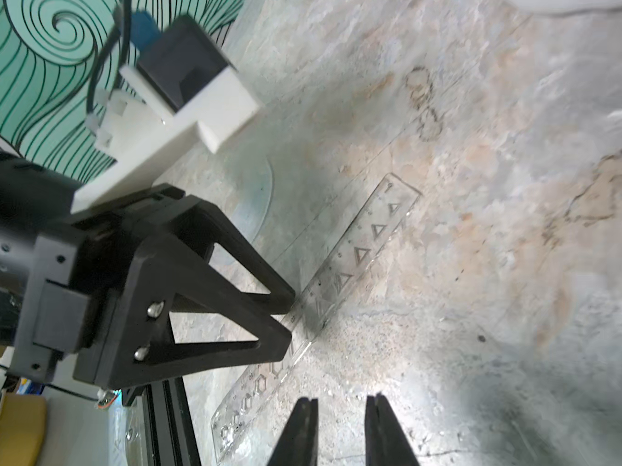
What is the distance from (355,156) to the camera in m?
0.20

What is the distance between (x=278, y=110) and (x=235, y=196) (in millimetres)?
90

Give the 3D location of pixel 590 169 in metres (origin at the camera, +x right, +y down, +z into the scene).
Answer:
(0.098, -0.021, 0.102)

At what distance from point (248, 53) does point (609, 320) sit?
0.47 metres

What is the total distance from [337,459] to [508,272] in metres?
0.11

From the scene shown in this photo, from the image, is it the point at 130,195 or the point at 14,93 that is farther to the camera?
the point at 14,93

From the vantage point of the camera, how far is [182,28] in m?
0.14

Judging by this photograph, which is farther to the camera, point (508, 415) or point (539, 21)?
point (539, 21)

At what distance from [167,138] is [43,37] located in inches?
21.93

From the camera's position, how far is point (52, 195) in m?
0.15

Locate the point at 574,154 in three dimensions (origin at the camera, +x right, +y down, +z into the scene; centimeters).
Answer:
(9.7, -2.7, 10.6)

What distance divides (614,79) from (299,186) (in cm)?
17.6

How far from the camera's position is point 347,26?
10.29 inches

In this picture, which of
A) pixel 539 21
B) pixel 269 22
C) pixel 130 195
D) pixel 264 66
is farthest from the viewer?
pixel 269 22

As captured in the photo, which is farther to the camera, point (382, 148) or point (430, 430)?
point (382, 148)

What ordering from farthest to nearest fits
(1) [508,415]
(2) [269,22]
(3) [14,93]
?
(3) [14,93]
(2) [269,22]
(1) [508,415]

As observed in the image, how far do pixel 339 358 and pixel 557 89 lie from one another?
14.6 centimetres

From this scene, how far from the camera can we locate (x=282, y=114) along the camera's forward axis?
298 millimetres

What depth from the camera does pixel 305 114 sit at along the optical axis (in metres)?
0.27

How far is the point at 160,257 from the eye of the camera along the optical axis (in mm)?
132

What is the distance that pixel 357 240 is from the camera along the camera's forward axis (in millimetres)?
171

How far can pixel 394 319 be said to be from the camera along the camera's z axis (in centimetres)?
14.1

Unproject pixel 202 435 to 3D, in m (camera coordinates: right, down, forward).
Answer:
(-0.078, 0.139, 0.233)
